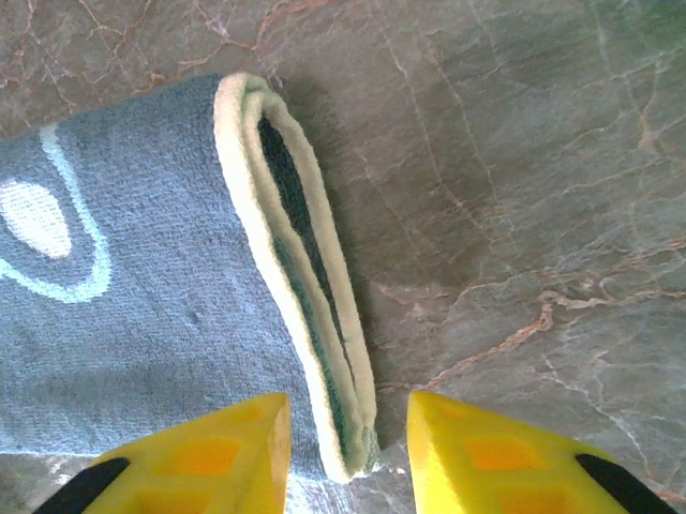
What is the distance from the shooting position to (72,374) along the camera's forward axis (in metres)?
0.154

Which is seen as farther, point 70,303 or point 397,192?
point 70,303

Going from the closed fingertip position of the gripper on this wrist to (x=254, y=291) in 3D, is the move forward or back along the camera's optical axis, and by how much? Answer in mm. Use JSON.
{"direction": "forward", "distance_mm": 20}

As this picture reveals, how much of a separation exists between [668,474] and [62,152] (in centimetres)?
18.5

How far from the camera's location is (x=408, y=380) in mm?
127

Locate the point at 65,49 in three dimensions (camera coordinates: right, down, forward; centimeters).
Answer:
(-8.4, -6.1, 12.3)

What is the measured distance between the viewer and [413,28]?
93 mm

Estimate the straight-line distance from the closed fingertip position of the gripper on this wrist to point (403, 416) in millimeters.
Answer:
46

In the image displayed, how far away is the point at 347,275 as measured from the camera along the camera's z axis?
11.4cm

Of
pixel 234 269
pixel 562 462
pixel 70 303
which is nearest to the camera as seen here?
pixel 562 462

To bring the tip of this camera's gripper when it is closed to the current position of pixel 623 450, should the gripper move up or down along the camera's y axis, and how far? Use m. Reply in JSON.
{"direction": "down", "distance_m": 0.019}

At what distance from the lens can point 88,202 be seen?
0.116 metres

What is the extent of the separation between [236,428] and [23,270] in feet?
0.374

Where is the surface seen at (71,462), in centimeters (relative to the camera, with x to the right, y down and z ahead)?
(-13.9, 10.5, 20.9)

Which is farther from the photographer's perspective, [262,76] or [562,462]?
[262,76]

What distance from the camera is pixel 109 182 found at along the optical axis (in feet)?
0.364

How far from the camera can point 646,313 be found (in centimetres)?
9.9

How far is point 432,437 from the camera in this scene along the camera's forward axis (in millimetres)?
70

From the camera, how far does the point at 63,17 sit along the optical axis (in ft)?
0.391

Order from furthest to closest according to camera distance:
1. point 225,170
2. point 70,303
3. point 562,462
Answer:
point 70,303 > point 225,170 > point 562,462

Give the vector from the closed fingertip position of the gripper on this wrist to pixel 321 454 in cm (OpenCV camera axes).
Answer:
(-0.8, 2.2, 2.4)

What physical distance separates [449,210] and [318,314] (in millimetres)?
42

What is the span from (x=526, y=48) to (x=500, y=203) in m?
0.034

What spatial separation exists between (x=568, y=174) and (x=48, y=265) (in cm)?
15.4

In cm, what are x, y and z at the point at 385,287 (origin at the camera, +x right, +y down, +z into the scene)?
(1.1, 1.0, 11.8)

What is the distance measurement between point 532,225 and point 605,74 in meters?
0.035

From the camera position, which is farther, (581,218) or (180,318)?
(180,318)
